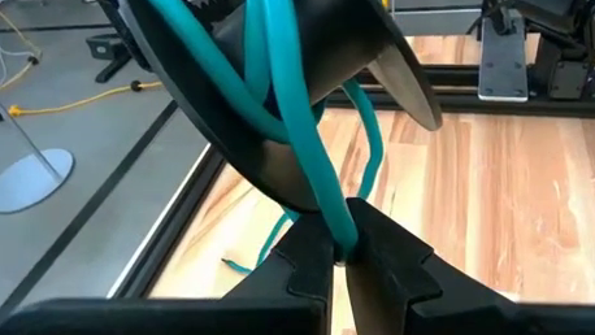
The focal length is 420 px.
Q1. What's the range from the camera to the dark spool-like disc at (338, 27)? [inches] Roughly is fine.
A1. Depth: 4 in.

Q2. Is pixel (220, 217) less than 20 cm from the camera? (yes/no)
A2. No

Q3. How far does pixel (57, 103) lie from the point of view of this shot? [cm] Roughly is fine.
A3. Somewhere near 246 cm.

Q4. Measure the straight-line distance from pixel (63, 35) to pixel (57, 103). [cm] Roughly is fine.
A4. I'd say 112 cm.

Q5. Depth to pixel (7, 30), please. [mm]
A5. 3579 mm or so.

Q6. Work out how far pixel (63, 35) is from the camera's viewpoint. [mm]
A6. Around 3245 mm.

